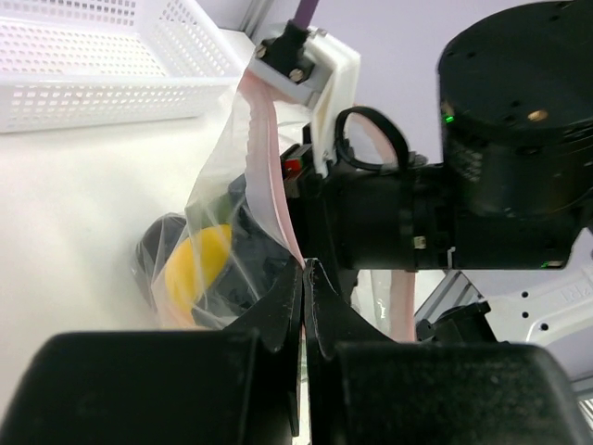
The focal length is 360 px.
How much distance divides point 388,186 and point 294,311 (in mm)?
104

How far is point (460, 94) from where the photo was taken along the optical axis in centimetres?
11.2

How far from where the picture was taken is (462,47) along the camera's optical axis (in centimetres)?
11.9

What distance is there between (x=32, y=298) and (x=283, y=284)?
0.990ft

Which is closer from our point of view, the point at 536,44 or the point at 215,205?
the point at 536,44

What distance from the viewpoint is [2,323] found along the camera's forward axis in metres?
0.29

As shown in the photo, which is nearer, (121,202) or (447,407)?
(447,407)

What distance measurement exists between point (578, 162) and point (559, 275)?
32.2 centimetres

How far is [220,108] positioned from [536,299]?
53.2 cm

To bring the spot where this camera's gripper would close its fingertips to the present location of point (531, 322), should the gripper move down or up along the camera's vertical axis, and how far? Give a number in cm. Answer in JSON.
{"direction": "down", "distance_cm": 8.2}

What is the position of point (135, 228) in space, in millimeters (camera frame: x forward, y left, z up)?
(401, 184, -6)

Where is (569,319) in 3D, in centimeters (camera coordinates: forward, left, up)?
(35.1, -26.3, -9.4)

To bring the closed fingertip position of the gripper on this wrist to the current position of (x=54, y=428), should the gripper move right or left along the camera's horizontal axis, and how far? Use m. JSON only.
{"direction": "left", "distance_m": 0.021}

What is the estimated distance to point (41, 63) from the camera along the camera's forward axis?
17.89 inches

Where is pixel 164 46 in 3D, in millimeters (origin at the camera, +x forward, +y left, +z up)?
(592, 226, 291)

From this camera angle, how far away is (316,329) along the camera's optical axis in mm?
81

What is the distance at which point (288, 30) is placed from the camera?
0.16m

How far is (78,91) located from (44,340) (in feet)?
0.77

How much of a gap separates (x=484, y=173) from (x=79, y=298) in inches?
13.68

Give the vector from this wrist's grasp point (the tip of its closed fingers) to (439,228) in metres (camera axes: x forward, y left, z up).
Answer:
(0.019, -0.064, 0.017)

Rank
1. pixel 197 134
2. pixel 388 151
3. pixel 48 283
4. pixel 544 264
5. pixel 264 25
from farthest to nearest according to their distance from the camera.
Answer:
pixel 264 25 > pixel 197 134 > pixel 48 283 > pixel 388 151 > pixel 544 264

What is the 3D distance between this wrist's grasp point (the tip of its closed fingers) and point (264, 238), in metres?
0.03

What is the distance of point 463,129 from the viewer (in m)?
0.11

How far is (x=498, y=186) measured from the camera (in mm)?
124

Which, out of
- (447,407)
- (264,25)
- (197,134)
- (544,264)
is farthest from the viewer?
(264,25)

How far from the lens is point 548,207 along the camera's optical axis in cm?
12.7

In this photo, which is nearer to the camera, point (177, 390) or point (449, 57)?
point (177, 390)
